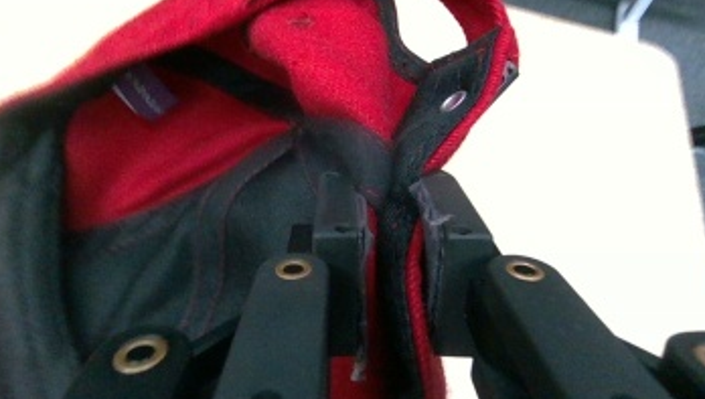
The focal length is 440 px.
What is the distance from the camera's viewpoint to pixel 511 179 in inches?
10.70

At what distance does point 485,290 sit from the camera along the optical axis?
0.07 metres

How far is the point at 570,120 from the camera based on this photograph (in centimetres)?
30.7

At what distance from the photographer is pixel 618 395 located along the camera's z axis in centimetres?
5.0

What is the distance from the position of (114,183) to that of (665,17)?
1.91 meters

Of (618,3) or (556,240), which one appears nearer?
(556,240)

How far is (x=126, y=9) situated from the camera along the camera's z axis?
1.096ft

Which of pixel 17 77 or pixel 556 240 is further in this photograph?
pixel 17 77

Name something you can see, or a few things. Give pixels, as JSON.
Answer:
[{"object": "metal eyelet", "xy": [452, 104]}]

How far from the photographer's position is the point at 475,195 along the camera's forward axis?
0.859ft

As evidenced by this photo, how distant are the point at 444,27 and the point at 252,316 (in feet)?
1.14

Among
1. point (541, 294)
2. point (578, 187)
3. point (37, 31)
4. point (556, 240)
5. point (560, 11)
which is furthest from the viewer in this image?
point (560, 11)

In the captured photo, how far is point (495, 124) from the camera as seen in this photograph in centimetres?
29.7

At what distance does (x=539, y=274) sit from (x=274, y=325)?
0.04 m

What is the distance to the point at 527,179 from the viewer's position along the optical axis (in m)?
0.27

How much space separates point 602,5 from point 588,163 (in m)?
1.61

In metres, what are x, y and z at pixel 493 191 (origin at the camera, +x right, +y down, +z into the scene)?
(0.084, -0.005, 0.265)

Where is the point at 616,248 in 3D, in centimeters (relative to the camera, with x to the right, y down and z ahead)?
(14.8, 2.7, 25.1)
